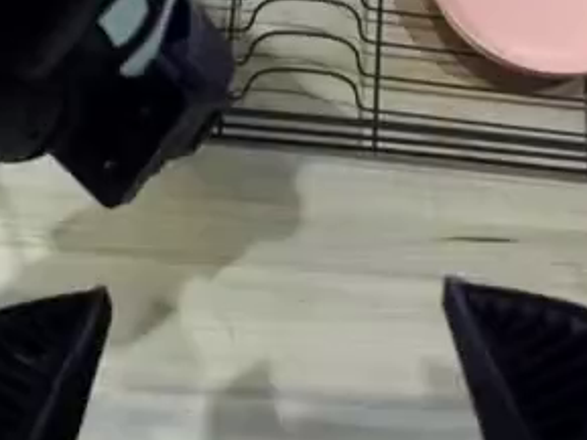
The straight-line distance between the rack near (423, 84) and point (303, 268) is 7 in.
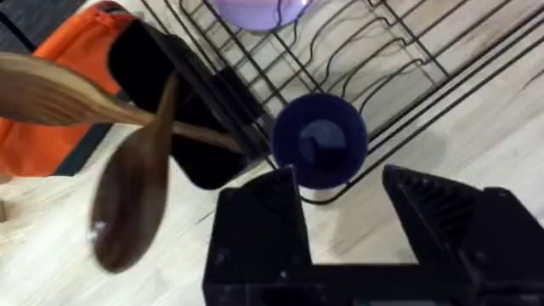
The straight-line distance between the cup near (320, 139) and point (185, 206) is 8 in.
